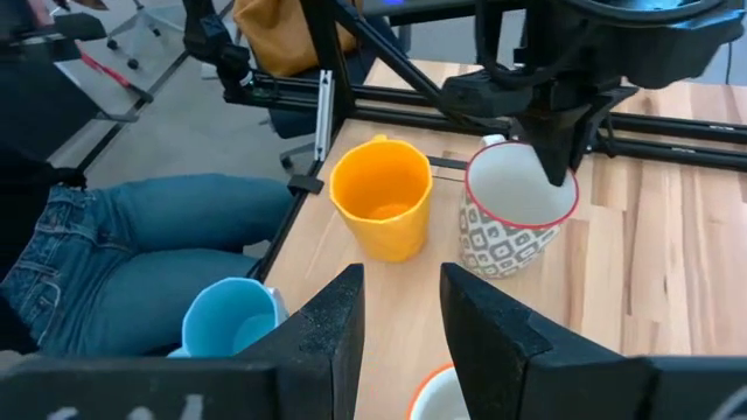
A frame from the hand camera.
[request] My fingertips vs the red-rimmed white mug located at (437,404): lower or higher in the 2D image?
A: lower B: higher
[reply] B
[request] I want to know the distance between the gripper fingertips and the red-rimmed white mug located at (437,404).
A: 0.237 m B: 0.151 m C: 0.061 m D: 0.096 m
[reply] B
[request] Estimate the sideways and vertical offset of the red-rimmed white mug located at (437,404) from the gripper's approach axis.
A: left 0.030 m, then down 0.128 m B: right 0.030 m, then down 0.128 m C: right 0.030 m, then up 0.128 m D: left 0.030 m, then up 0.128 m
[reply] B
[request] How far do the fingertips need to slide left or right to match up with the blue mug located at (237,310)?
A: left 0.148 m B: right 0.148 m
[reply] A
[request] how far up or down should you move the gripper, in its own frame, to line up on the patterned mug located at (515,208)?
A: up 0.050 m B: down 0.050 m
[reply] B
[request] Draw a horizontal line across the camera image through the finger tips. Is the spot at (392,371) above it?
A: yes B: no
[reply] B
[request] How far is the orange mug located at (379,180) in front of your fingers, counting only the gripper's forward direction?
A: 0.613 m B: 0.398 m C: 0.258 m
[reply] C
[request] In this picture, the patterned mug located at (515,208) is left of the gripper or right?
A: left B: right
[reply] B
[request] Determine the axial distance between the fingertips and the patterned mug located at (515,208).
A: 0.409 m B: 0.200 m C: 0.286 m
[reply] B
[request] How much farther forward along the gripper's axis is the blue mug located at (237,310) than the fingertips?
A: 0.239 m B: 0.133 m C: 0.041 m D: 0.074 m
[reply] A
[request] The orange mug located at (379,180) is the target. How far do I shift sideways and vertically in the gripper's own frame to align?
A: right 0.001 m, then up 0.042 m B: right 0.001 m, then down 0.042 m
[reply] B
